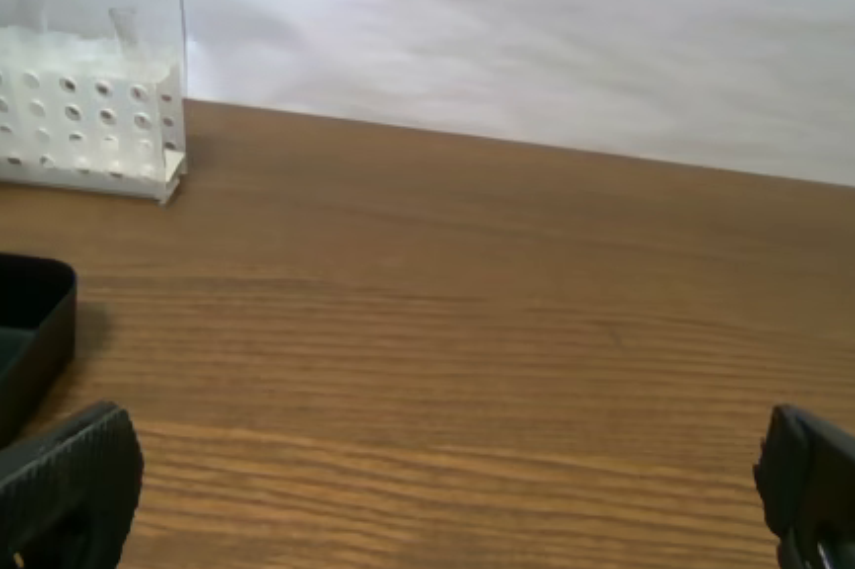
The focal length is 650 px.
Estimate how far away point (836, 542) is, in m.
0.077
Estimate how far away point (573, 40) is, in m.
0.590
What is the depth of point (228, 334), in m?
0.349
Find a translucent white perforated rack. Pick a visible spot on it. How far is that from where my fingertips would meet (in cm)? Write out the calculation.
Where the fingertips would meet: at (454, 436), depth ≈ 9.8 cm
Translucent white perforated rack: at (12, 103), depth ≈ 40.8 cm
Forward = object depth − fingertip depth = 40.8 − 9.8 = 31.0 cm
Right of the fingertips ≈ -28.0 cm
Down from the fingertips ≈ -11.9 cm
Total distance = √(forward² + right² + down²) = √(31.0² + (-28.0)² + (-11.9)²) = 43.4 cm
